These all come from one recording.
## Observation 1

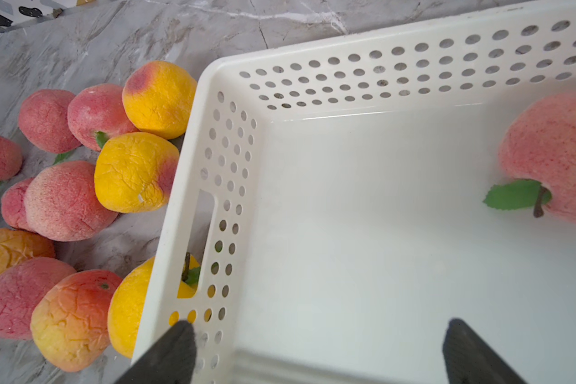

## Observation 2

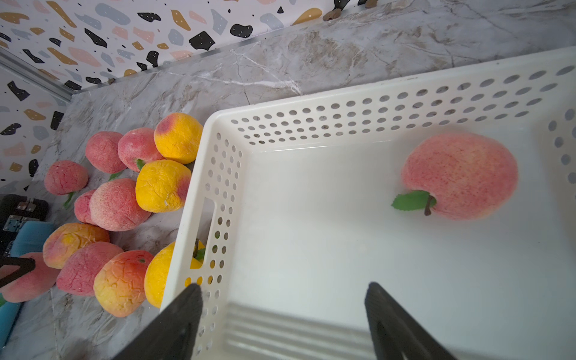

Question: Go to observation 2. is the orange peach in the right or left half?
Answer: Left.

